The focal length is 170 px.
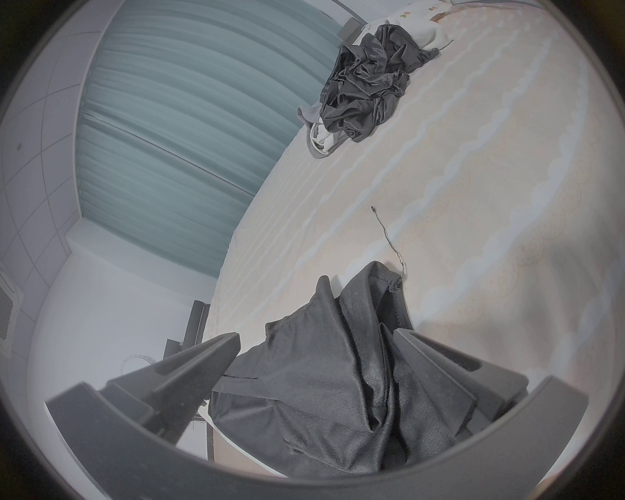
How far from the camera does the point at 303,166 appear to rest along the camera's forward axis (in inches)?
19.46

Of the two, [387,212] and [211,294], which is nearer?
[387,212]

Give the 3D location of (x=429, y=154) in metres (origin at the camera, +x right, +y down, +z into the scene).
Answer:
(0.124, -0.101, 0.143)

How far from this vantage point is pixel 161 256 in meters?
2.00

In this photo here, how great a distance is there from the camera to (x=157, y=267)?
75.63 inches

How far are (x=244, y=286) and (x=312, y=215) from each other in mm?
328

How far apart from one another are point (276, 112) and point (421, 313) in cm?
161.8

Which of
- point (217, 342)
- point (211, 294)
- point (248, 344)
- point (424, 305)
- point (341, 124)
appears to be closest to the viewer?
point (217, 342)

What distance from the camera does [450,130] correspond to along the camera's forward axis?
0.410 feet

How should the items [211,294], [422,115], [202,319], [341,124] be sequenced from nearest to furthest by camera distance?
[422,115] → [341,124] → [202,319] → [211,294]

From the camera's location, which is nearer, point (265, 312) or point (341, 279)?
point (341, 279)

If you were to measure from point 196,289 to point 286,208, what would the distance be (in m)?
2.54

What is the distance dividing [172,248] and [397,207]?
2.71m

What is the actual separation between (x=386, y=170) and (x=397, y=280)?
0.14 m

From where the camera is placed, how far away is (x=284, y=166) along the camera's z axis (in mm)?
797

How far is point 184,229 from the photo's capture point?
1782 mm

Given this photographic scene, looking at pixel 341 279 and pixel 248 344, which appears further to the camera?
pixel 248 344

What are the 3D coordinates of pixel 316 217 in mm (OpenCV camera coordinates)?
(7, -57, 293)

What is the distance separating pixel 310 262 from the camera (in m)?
0.25

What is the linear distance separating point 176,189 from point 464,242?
2.13 metres

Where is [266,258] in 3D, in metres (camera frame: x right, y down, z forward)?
(-0.115, 0.021, 0.422)

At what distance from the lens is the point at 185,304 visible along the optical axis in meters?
2.04

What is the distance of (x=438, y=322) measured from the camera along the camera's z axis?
0.09 meters
